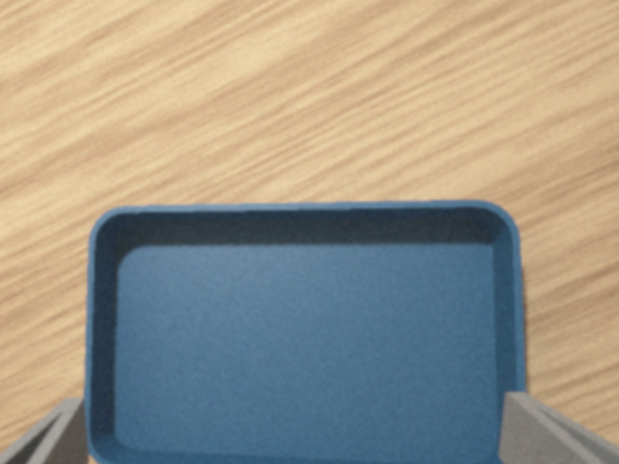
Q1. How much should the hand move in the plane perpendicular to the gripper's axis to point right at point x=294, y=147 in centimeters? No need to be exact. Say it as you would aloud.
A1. right two centimetres, up three centimetres

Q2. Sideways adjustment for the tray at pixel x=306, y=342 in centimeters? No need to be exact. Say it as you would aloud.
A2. right three centimetres

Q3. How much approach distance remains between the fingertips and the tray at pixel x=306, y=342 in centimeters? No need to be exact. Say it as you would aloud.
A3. twenty-one centimetres

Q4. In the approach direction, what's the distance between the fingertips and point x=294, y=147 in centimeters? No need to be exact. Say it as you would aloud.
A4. twenty-five centimetres

